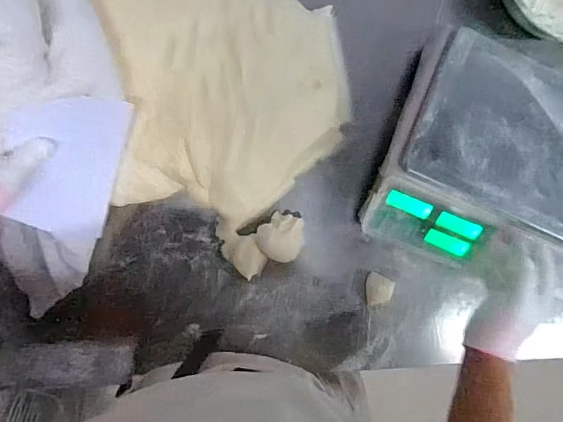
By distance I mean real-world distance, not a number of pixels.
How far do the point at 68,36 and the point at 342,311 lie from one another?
516 mm

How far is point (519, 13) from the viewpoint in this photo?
2.063 ft

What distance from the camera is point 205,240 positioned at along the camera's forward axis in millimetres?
644

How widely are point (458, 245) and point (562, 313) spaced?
250 millimetres

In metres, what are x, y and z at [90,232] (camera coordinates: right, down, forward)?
(-0.258, 0.029, 0.585)

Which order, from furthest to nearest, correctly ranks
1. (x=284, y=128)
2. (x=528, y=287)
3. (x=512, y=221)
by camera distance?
(x=284, y=128) > (x=512, y=221) > (x=528, y=287)

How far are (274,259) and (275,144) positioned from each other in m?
0.176

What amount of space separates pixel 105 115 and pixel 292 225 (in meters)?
0.286

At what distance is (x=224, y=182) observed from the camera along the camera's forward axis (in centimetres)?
62.2

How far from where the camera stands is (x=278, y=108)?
61.0 cm

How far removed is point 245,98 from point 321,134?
0.412ft

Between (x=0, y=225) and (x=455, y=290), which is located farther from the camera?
(x=455, y=290)

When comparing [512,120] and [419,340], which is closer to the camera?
[512,120]

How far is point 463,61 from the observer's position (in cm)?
56.8

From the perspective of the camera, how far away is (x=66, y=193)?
0.543 meters

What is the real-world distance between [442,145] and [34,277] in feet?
1.948

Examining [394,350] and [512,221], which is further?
[394,350]

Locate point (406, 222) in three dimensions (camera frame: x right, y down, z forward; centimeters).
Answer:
(18.7, 1.7, 60.2)

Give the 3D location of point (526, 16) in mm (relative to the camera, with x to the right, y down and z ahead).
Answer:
(382, -304, 618)

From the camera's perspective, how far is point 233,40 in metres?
0.600

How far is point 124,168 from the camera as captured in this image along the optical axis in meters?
0.598

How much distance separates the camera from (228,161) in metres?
0.612

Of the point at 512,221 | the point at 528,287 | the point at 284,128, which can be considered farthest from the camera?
the point at 284,128
